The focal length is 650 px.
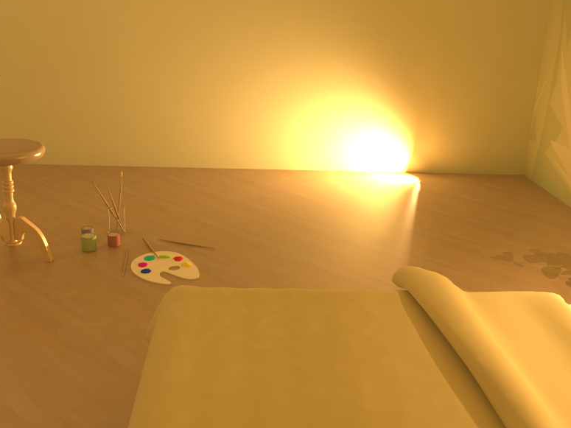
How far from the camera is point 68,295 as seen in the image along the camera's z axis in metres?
2.77

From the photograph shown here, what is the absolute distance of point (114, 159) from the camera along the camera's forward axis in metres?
4.66

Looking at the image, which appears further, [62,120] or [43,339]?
[62,120]

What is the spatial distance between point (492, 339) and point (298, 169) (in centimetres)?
321

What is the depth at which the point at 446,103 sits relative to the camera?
468cm

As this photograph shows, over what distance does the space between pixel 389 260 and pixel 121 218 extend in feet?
4.60

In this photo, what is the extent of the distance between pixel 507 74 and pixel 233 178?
2.07 meters

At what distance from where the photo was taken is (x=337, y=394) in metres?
1.48

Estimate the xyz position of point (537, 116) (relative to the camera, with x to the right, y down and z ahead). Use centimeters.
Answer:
(179, -69, 469)

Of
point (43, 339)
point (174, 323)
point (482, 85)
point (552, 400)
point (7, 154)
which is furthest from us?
point (482, 85)

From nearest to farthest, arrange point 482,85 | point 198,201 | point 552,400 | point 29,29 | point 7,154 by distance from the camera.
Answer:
point 552,400 < point 7,154 < point 198,201 < point 29,29 < point 482,85

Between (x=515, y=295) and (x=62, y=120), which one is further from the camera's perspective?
(x=62, y=120)

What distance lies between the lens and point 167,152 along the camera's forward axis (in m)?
4.67

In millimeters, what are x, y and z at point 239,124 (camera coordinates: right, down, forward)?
(-326, -641, 4635)

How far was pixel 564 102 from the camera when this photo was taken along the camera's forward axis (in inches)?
169

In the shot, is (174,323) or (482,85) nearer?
(174,323)

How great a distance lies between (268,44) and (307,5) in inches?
14.6

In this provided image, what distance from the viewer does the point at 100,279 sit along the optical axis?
293cm

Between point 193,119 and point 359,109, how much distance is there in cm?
119

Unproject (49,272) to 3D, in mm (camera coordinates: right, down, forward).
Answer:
(-1079, 270, 2969)

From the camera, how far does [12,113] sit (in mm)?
4506

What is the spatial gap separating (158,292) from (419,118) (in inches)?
103

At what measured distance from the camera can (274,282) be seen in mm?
2983
